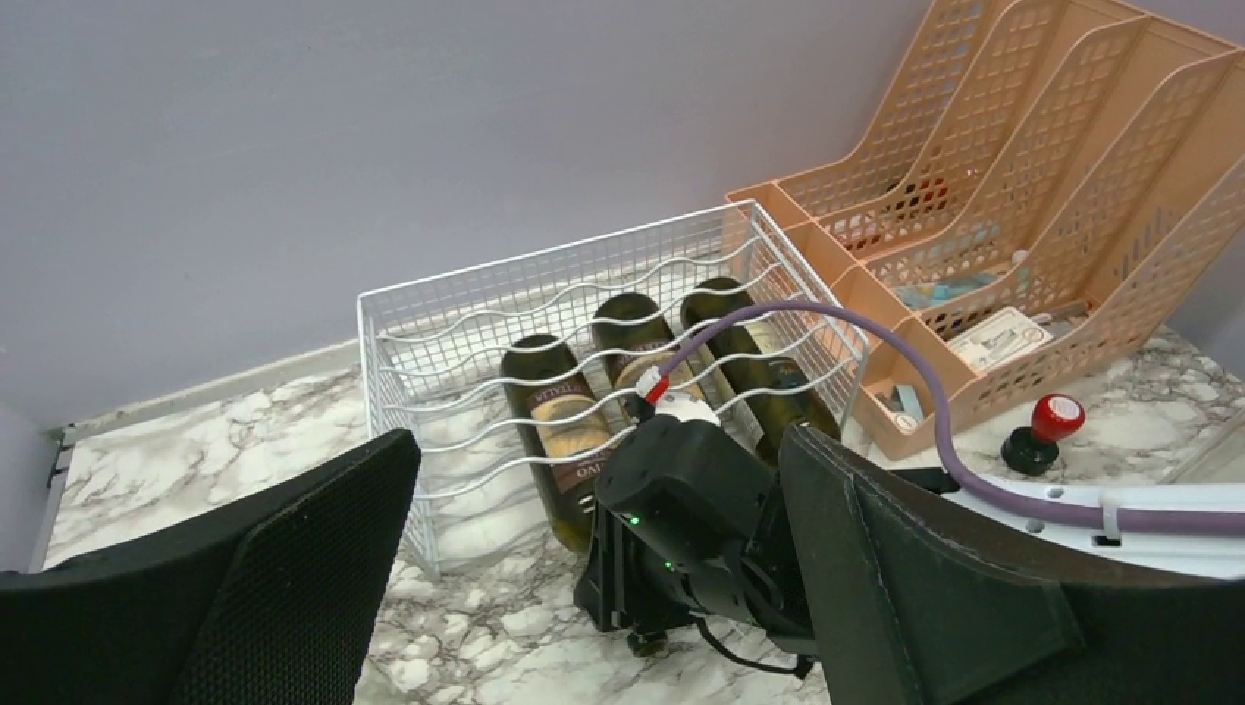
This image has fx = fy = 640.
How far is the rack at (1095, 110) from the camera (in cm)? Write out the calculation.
Physical size ≈ 36.5 cm
Opposite edges: (911, 49), (1169, 312)
Size in pixels = √((1169 - 911)² + (312 - 49)²) = 368 px
Depth = focal length · physical size / size in pixels = 640 · 36.5 / 368 = 63.5 cm
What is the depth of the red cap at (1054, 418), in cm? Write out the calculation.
Physical size ≈ 4.0 cm
Opposite edges: (1036, 436), (1073, 400)
Size in pixels = √((1073 - 1036)² + (436 - 400)²) = 52 px
Depth = focal length · physical size / size in pixels = 640 · 4.0 / 52 = 49.2 cm
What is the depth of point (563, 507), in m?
0.480
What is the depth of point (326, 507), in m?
0.103
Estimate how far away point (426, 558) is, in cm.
52.1
